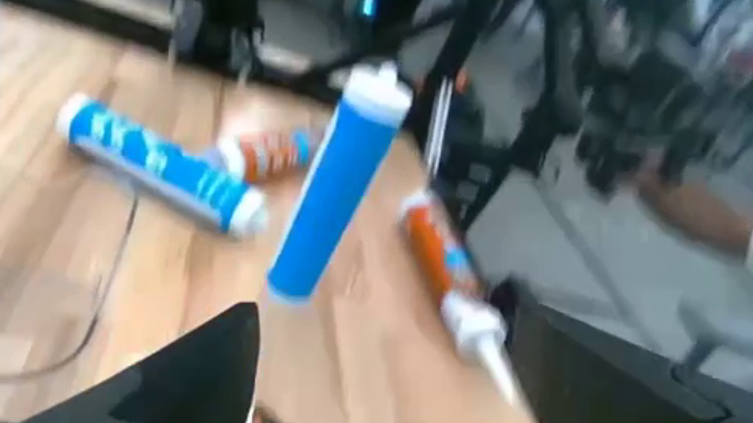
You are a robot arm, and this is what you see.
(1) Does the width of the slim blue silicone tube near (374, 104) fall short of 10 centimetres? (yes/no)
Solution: yes
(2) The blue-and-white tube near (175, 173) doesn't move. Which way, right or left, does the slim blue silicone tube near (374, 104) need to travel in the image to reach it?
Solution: left
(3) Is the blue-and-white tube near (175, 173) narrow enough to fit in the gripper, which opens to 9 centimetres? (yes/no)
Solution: yes
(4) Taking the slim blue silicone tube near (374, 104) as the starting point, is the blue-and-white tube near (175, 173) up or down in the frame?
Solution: down
